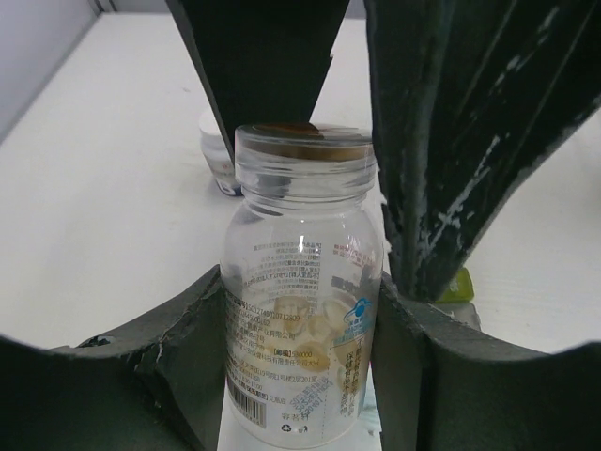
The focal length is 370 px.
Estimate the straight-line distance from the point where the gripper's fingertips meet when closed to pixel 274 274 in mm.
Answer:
52

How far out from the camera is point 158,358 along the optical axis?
6.8 centimetres

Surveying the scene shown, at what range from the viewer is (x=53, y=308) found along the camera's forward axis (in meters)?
0.328

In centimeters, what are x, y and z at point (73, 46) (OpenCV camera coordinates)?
(-35.2, -28.3, 56.3)

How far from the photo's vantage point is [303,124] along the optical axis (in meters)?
0.109

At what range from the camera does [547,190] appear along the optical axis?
0.347 m

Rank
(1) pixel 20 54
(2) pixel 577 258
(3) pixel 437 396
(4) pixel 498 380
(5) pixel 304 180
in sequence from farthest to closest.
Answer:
(1) pixel 20 54
(2) pixel 577 258
(5) pixel 304 180
(3) pixel 437 396
(4) pixel 498 380

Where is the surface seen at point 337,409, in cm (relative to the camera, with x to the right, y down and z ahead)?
(1.1, 5.5, 11.2)

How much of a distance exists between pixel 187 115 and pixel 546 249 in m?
0.402

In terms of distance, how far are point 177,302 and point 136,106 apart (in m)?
0.431

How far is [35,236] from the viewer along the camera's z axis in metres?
0.370

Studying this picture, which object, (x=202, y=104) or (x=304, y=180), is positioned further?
(x=202, y=104)

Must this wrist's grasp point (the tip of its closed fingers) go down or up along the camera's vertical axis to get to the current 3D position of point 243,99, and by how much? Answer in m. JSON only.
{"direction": "up", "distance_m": 0.059}

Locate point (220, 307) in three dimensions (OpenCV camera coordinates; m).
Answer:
(-0.025, 0.025, 0.115)

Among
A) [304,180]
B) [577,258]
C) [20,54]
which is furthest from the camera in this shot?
[20,54]

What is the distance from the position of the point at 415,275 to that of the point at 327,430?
7.2 centimetres

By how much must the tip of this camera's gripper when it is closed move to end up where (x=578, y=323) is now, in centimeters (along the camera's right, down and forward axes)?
(21.7, 5.6, 13.5)

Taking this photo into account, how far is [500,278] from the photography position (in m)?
0.308

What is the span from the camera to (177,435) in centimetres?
8.1

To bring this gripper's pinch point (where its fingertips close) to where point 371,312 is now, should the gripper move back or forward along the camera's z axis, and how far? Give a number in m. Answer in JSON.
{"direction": "back", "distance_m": 0.039}

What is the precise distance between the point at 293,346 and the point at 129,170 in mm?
369

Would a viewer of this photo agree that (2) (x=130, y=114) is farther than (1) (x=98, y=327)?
Yes

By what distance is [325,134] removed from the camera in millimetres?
93

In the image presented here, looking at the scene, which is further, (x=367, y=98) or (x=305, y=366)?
(x=367, y=98)

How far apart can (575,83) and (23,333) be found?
0.405 m

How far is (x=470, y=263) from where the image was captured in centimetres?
31.8
